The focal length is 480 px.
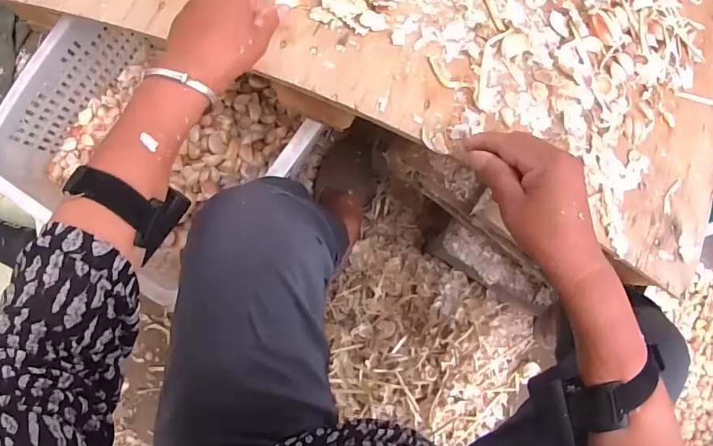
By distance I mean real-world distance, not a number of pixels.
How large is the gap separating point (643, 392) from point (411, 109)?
292mm

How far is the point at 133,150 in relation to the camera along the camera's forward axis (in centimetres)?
28.8

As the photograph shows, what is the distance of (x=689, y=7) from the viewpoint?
0.458 meters

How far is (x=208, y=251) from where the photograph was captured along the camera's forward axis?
0.355 m

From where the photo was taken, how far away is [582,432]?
12.84 inches

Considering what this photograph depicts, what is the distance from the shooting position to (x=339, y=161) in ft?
2.687

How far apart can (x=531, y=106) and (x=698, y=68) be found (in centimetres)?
27.0

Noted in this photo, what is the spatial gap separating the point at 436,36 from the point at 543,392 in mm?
317

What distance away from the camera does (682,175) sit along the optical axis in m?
0.439

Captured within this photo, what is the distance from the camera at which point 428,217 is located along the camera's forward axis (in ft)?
2.600

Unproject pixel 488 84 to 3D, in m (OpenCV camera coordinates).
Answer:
(0.122, -0.127, 0.419)

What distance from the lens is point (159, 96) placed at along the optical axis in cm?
29.6

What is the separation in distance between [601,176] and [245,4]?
34.5cm

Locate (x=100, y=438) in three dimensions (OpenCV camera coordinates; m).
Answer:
(-0.147, 0.125, 0.233)

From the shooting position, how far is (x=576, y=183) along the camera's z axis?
31.1cm

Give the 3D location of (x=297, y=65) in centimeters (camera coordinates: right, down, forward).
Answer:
(-4.8, -14.0, 41.0)

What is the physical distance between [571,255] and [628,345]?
77 mm
